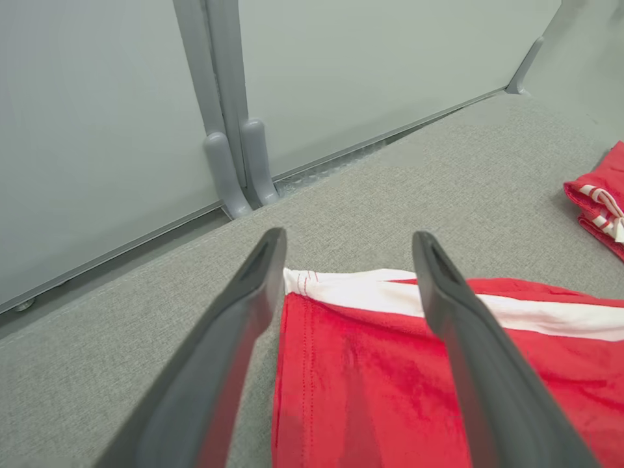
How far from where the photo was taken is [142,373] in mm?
197

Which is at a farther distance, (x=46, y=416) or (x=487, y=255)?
(x=487, y=255)

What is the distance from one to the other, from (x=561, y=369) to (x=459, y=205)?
16.5 centimetres

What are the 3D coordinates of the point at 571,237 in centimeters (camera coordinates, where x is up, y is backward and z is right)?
(-0.4, -27.8, 24.7)

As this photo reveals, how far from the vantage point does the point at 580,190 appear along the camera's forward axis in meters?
0.27

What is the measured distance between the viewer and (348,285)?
0.24 meters

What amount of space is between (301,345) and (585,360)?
193 mm

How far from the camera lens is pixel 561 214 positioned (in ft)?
0.96

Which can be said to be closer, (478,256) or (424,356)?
(424,356)

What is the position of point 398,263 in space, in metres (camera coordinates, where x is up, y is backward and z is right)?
(-0.024, -0.258, 0.071)

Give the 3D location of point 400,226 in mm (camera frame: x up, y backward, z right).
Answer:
(7, -285, 81)

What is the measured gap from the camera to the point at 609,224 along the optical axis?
0.26 metres

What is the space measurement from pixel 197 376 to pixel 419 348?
0.608 feet

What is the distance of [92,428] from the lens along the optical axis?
0.18 meters

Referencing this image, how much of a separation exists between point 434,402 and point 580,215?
241mm

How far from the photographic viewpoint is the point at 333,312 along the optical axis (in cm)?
23.4

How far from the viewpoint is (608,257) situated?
0.884 feet

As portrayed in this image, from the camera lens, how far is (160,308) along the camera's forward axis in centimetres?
22.3

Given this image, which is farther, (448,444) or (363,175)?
(363,175)

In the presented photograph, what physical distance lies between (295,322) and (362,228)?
0.11m

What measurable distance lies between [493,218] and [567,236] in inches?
2.75
